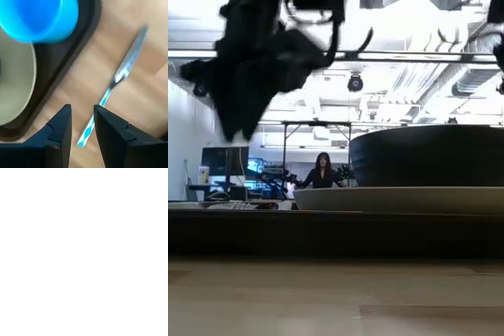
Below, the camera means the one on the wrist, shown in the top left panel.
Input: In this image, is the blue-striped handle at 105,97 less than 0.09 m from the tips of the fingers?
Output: no
